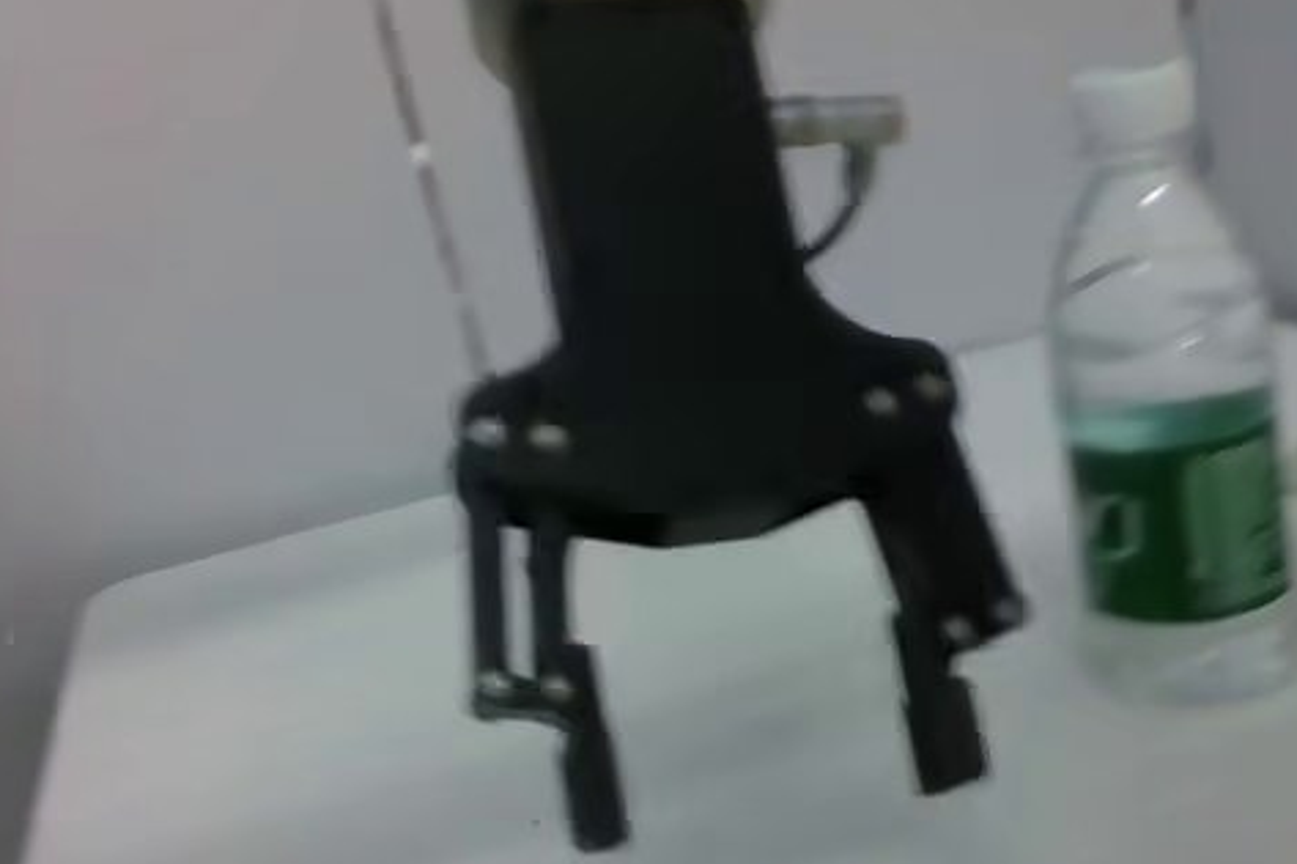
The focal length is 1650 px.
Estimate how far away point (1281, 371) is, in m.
0.754
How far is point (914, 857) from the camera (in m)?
0.432
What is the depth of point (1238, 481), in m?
0.449
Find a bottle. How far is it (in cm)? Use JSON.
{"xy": [1164, 346], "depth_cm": 43.9}
